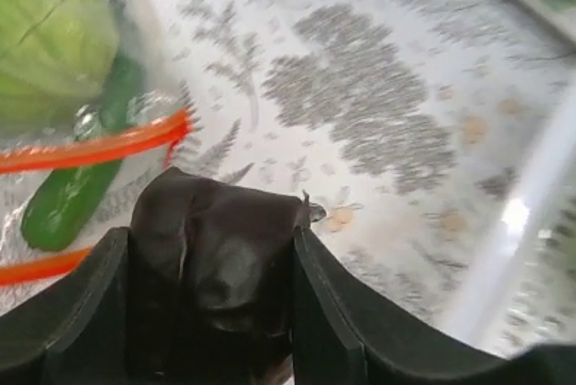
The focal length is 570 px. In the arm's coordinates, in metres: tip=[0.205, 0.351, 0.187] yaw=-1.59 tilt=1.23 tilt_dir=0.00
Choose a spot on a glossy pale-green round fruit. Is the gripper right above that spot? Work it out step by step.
Glossy pale-green round fruit: pixel (21, 32)
Where the gripper would land: (214, 242)
Error right in the image ≈ -0.101 m
Error up in the image ≈ 0.124 m
Image right, in the arm's axes = (cos(yaw), sin(yaw)) = (cos(-1.59), sin(-1.59)) = (-0.019, -1.000)
Image up, in the arm's axes = (-sin(yaw), cos(yaw)) = (1.000, -0.019)
Move = error right × image right + error up × image up = -0.101 × (-0.019, -1.000) + 0.124 × (1.000, -0.019) = (0.126, 0.099) m
Target = tip + move = (0.205, 0.351) + (0.126, 0.099) = (0.331, 0.450) m
Distance to move = √(0.126² + 0.099²) = 0.160 m
Lined up (within 0.02 m)? 0.160 ≥ 0.02, so no
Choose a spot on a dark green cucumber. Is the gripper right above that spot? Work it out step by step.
Dark green cucumber: pixel (63, 205)
Where the gripper would land: (214, 242)
Error right in the image ≈ -0.091 m
Error up in the image ≈ 0.053 m
Image right, in the arm's axes = (cos(yaw), sin(yaw)) = (cos(-1.59), sin(-1.59)) = (-0.019, -1.000)
Image up, in the arm's axes = (-sin(yaw), cos(yaw)) = (1.000, -0.019)
Move = error right × image right + error up × image up = -0.091 × (-0.019, -1.000) + 0.053 × (1.000, -0.019) = (0.055, 0.090) m
Target = tip + move = (0.205, 0.351) + (0.055, 0.090) = (0.260, 0.441) m
Distance to move = √(0.055² + 0.090²) = 0.105 m
Lined up (within 0.02 m)? 0.105 ≥ 0.02, so no
